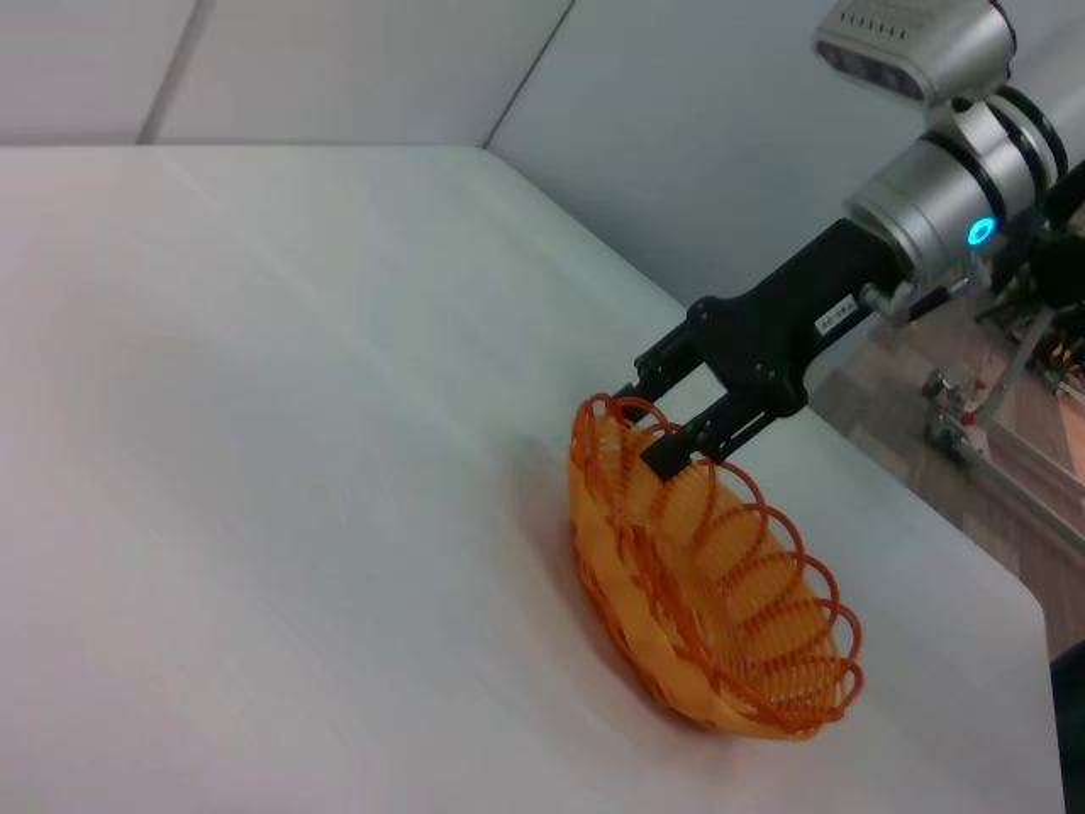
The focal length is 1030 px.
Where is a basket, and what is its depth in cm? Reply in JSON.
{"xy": [709, 606], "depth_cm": 48.7}
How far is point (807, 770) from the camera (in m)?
0.44
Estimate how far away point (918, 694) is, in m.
0.55
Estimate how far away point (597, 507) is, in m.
0.42
